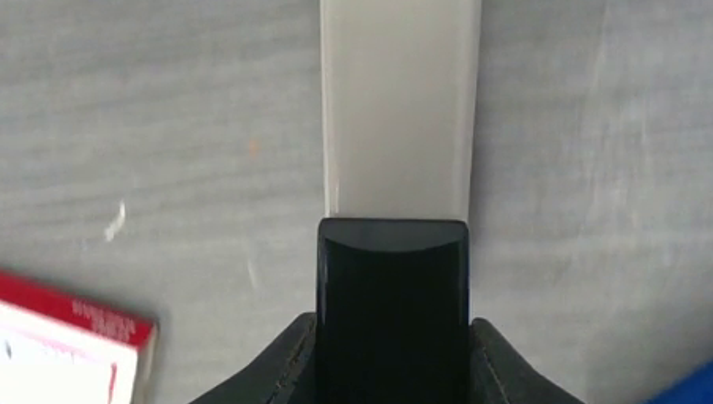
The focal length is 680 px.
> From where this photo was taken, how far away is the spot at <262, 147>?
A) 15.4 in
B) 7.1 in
B
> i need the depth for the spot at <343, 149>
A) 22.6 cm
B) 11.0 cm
B
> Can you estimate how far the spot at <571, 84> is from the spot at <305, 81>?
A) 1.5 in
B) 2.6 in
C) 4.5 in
B
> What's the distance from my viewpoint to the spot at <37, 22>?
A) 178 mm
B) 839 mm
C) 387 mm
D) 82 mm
A
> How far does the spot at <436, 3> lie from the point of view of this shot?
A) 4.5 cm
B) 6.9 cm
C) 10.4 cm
C
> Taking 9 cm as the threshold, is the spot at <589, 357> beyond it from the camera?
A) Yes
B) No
A
